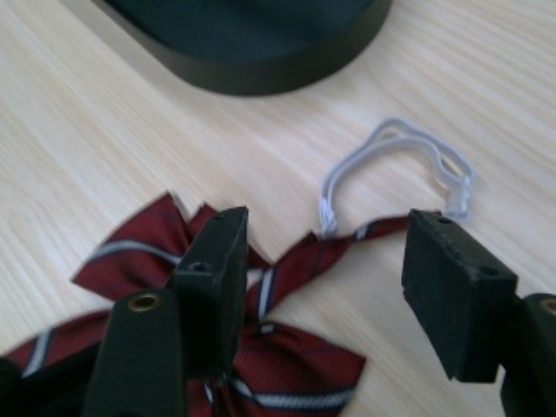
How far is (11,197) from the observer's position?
20.7 cm

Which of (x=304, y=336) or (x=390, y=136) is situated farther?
(x=390, y=136)

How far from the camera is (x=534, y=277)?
0.515 ft

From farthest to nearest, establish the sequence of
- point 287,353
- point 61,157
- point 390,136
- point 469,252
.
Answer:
1. point 61,157
2. point 390,136
3. point 287,353
4. point 469,252

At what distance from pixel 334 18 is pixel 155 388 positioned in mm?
208

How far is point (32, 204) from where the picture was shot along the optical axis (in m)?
0.20

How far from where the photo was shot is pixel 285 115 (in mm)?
196

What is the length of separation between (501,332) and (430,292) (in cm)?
1.9

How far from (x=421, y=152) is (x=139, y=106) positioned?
0.15 metres

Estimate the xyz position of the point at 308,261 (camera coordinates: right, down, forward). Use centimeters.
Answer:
(1.3, 2.3, 16.1)

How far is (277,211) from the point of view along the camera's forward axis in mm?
182

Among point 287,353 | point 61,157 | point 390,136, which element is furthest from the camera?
point 61,157

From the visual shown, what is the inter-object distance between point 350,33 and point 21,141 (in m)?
0.19

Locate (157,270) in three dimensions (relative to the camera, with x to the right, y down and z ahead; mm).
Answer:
(-54, 28, 171)

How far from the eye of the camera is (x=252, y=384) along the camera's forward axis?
147 millimetres

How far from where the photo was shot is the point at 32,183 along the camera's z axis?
0.680ft

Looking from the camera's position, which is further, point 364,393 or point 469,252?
point 364,393

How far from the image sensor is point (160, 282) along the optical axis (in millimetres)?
169

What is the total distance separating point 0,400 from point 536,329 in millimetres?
81

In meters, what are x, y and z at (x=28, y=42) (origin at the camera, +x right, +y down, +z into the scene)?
(-0.155, -0.103, 0.238)

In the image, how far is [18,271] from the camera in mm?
193

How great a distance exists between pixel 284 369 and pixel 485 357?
0.09 meters

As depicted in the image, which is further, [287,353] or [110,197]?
[110,197]
